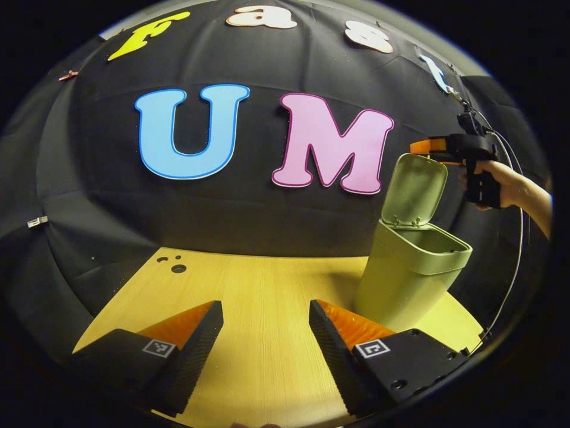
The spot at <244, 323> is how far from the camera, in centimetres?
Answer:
Approx. 38.4 centimeters
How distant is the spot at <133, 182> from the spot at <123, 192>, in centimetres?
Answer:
Approx. 5.9 centimeters
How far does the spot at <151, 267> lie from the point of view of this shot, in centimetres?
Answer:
Approx. 52.4 centimeters
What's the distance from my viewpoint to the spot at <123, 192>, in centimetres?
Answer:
Approx. 44.3 centimeters
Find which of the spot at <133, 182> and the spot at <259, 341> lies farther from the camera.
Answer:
The spot at <133, 182>
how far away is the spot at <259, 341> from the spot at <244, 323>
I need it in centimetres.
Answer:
Approx. 6.9 centimeters
